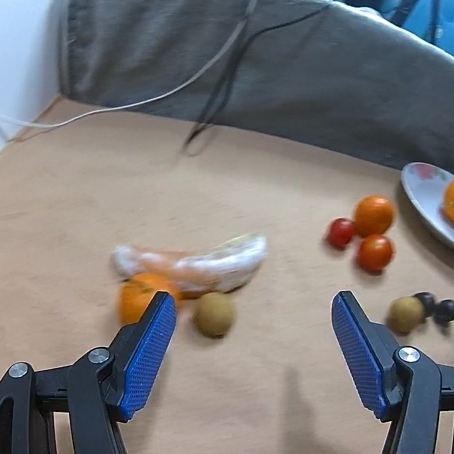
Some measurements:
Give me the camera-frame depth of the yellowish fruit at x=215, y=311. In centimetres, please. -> 16.5 cm, roughly.
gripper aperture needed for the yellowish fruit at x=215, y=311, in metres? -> I'd say 0.024 m.
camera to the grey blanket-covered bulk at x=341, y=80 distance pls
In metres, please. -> I'd say 0.318 m.
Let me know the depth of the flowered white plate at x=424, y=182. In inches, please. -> The depth is 14.1 in.
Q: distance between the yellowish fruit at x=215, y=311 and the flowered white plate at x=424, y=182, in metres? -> 0.336 m or so.
